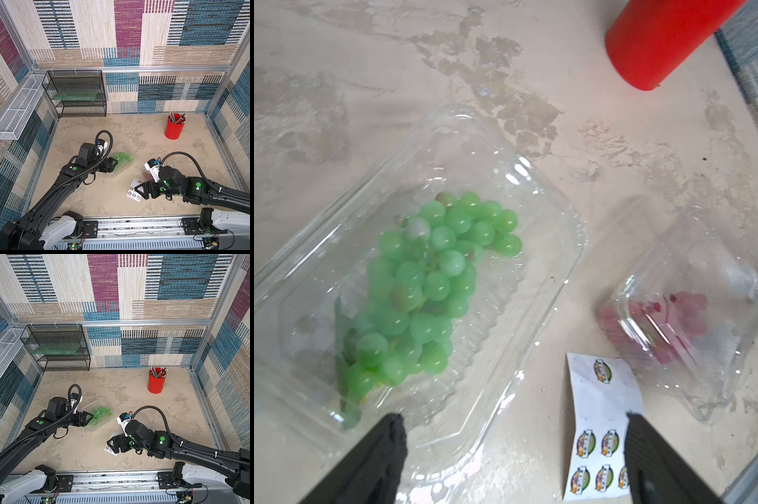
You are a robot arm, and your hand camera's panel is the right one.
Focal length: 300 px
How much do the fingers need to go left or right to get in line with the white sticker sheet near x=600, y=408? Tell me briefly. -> Maybe 3.1 inches right.
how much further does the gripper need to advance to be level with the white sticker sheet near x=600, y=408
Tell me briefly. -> Roughly 5.0 inches.
